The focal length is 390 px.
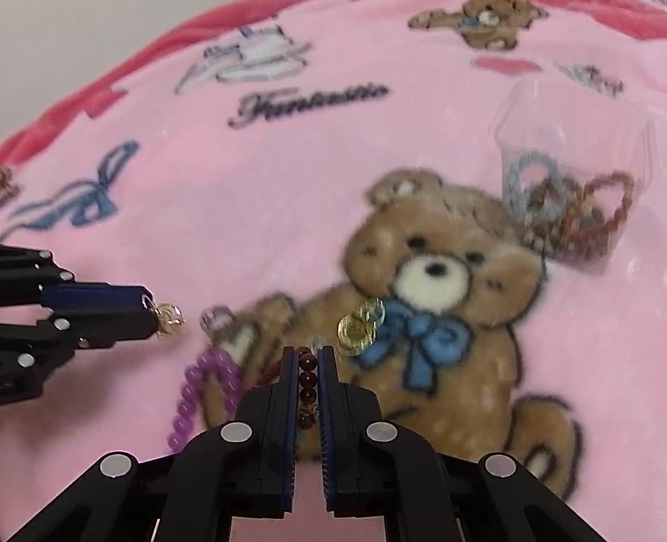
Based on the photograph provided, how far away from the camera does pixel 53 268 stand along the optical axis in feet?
0.561

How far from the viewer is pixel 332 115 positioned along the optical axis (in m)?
0.344

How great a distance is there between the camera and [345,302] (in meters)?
0.208

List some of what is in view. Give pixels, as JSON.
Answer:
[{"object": "clear plastic box", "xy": [573, 138]}, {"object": "dark red bead bracelet", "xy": [307, 374]}, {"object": "silver ring", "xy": [215, 317]}]

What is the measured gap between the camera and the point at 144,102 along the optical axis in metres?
0.460

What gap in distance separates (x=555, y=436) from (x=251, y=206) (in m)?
0.246

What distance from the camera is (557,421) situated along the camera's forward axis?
143 millimetres

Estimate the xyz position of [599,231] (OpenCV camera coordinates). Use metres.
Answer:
(0.151, -0.021, 0.180)

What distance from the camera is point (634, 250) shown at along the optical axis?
19.0 cm

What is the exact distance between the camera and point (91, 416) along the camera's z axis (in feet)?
0.582

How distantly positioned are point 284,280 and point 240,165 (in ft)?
0.475

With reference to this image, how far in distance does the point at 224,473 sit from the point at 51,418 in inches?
7.57

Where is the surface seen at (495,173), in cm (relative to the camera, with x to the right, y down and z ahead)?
(12.1, -7.1, 26.3)

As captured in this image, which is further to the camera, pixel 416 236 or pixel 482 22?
pixel 482 22

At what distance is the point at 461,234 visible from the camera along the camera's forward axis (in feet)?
0.747

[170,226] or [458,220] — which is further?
[170,226]

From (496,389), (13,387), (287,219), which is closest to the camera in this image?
(13,387)

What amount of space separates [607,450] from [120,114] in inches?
24.42
